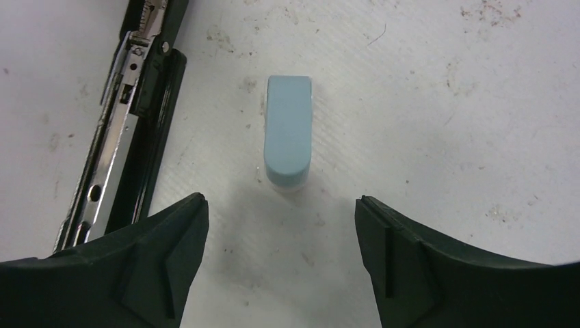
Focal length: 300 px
**Question:** is pixel (552, 139) more distant from the lens than pixel (284, 156)
**Answer:** Yes

**Question:** is pixel (198, 239) more distant from the lens than pixel (462, 247)
**Answer:** Yes

**Question:** is pixel (186, 145) more distant from the lens than pixel (427, 260)
**Answer:** Yes

